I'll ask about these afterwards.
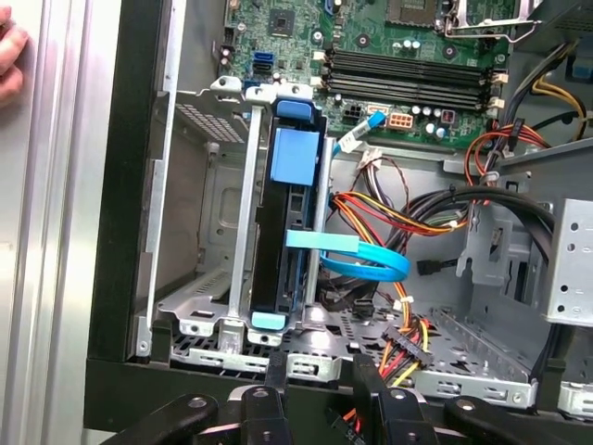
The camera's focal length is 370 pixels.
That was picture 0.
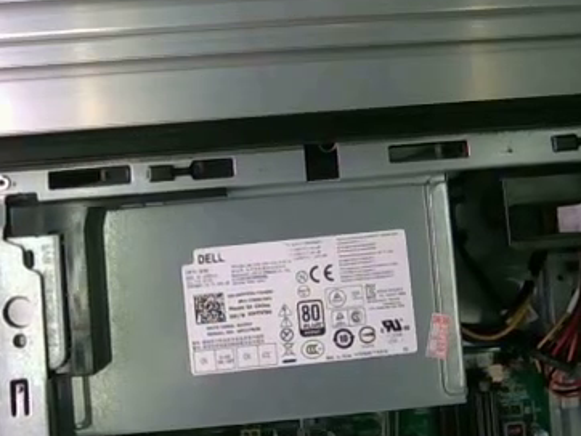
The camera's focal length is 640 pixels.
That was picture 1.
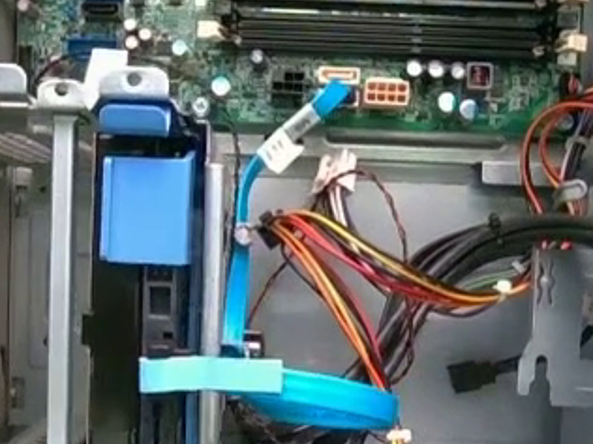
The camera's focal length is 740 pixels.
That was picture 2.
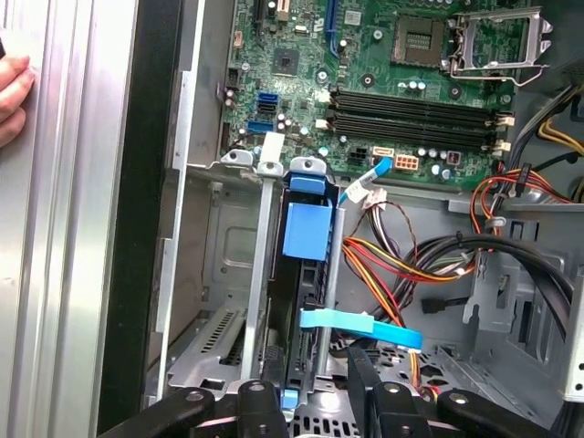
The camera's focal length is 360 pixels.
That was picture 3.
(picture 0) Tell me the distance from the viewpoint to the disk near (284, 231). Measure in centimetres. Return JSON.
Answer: {"answer_cm": 18.8}
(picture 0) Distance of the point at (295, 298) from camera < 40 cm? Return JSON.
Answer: {"answer": true}
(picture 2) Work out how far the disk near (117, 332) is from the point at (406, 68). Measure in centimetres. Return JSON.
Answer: {"answer_cm": 19.4}
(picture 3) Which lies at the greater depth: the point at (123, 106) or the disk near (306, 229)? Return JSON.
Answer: {"answer": "point at (123, 106)"}
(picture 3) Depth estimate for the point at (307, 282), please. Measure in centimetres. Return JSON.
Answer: {"answer_cm": 18.3}
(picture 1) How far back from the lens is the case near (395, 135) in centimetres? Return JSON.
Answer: {"answer_cm": 21.1}
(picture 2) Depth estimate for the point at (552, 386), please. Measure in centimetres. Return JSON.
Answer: {"answer_cm": 28.7}
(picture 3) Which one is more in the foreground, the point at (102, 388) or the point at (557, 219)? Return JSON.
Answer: {"answer": "point at (102, 388)"}
